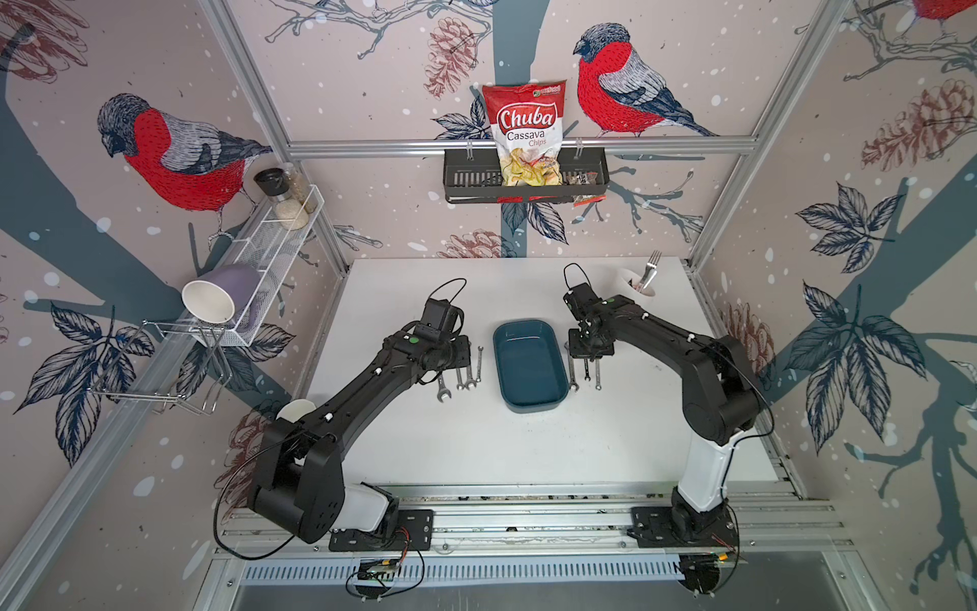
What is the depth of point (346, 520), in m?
0.543
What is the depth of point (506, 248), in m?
1.245
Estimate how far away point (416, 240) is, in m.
1.215
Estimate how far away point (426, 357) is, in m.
0.608
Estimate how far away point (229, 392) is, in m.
0.785
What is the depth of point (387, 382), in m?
0.533
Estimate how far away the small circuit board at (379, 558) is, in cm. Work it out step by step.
Real span ≈ 7.8 cm
Endpoints: (360, 558), (398, 558)
Span in pixels = 398 - 360 = 38 px
Focal length ≈ 370 px
Distance from the camera = focal length · real span / span in pixels = 370 · 7.8 / 38 = 75.9 cm
